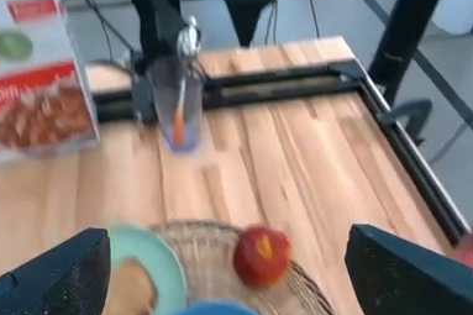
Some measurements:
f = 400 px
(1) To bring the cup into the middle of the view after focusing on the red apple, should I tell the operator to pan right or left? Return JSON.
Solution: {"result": "left"}
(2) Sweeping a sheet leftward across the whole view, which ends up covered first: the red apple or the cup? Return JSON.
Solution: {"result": "the red apple"}
